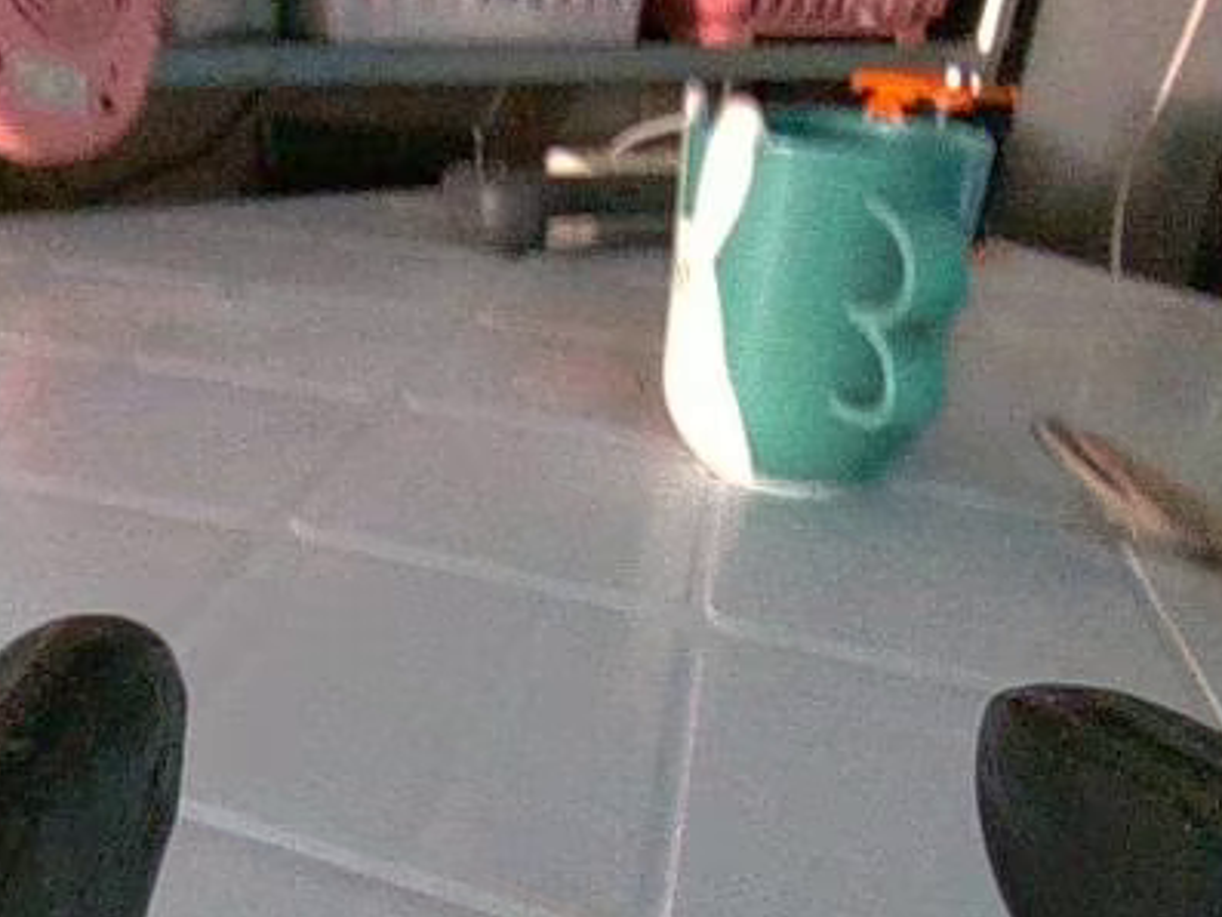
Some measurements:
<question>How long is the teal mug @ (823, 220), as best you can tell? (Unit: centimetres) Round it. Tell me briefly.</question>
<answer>The actual length of the teal mug @ (823, 220) is close to 11 cm.</answer>
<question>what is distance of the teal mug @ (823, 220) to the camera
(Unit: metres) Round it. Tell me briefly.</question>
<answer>From where the picture was taken, the teal mug @ (823, 220) is about 0.30 m away.</answer>
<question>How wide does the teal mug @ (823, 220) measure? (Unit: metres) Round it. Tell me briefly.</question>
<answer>To fit around the teal mug @ (823, 220), the fingers should spread 0.08 m.</answer>
